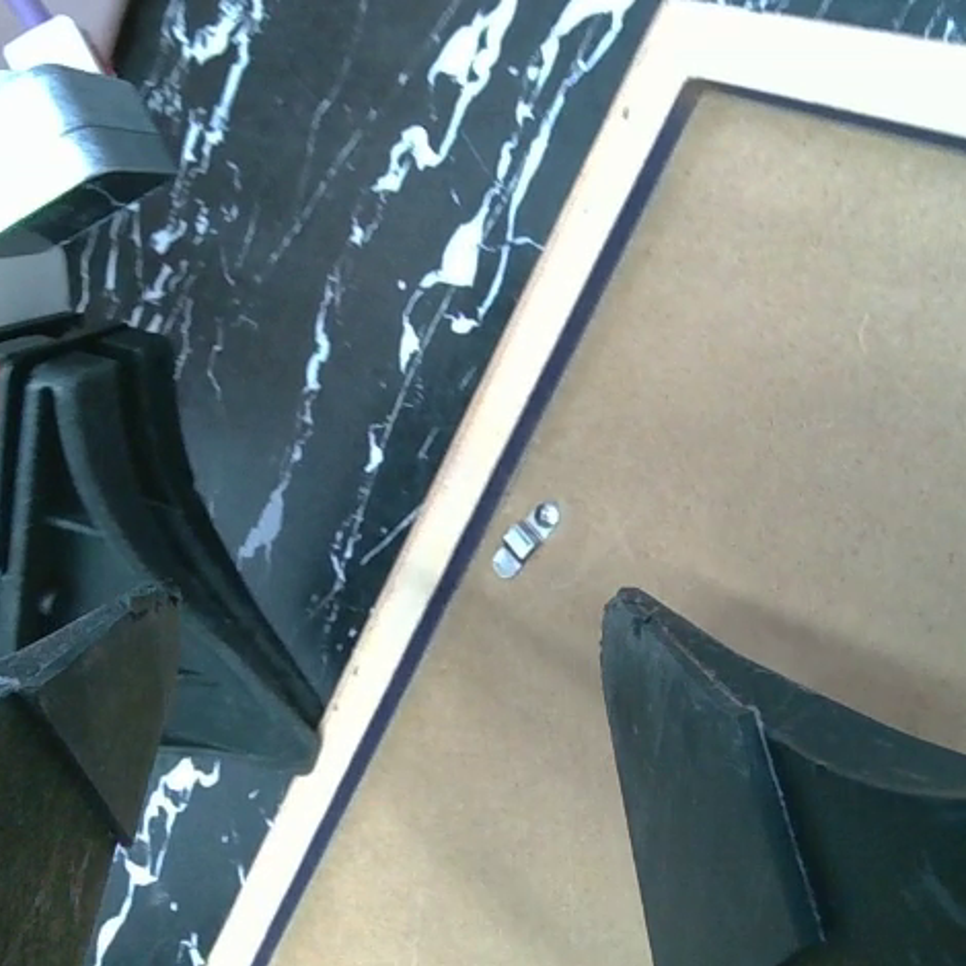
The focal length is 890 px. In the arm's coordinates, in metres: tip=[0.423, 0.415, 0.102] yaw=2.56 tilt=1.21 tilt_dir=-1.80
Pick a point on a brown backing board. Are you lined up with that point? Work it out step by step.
Brown backing board: pixel (915, 440)
Spot straight below the gripper: (601, 624)
Offset right in the picture ≈ 0.068 m
Offset up in the picture ≈ 0.030 m
Picture right, in the arm's axes = (cos(yaw), sin(yaw)) = (cos(2.56), sin(2.56)) = (-0.836, 0.549)
Picture up, in the arm's axes = (-sin(yaw), cos(yaw)) = (-0.549, -0.836)
Move = offset right · picture right + offset up · picture up = 0.068 · (-0.836, 0.549) + 0.030 · (-0.549, -0.836) = (-0.073, 0.012) m
New position = tip + move = (0.423, 0.415) + (-0.073, 0.012) = (0.350, 0.427) m
Length of the move = √((-0.073)² + 0.012²) = 0.074 m
Lined up (within 0.02 m)? 0.074 ≥ 0.02, so no
